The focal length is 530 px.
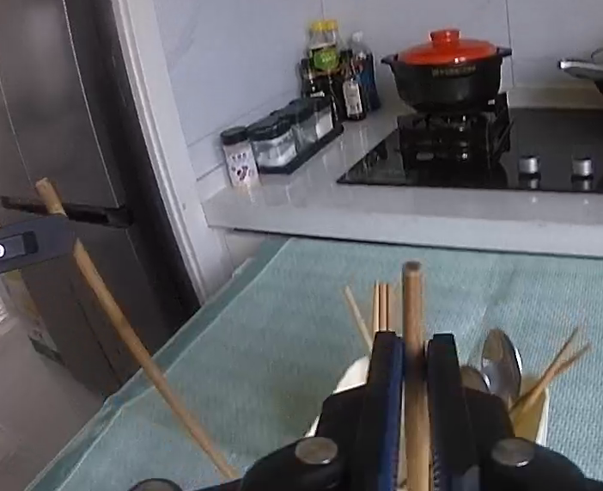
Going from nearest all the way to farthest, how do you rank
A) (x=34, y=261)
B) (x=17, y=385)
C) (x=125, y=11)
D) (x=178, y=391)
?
(x=34, y=261) → (x=178, y=391) → (x=125, y=11) → (x=17, y=385)

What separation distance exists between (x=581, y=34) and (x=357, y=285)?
2.589 feet

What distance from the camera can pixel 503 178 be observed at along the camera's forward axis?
813mm

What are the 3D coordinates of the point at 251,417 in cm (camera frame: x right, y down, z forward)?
(-6.3, 19.5, 58.1)

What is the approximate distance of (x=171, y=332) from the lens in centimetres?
120.8

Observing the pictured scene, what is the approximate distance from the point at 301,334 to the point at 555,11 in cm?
90.2

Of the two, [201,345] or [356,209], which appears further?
[356,209]

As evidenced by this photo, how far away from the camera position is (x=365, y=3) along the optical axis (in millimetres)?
1227

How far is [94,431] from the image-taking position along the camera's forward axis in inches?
23.72

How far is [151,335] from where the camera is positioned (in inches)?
50.31

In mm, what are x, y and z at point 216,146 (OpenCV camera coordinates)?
(-174, -192, 1034)

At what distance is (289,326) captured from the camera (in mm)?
713

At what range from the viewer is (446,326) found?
0.630m

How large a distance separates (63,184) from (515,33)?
1127 mm

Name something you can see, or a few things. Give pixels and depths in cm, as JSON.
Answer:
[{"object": "metal spoon", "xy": [500, 359], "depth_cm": 36.1}, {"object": "white counter", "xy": [282, 213], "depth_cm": 91.5}, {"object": "red-lidded pot", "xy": [449, 70], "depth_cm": 87.4}, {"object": "dark fridge", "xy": [16, 40], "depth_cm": 104.5}]

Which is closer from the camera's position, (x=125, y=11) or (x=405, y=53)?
(x=125, y=11)

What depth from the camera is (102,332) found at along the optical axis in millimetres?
1461

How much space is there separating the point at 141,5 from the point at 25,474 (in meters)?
1.593
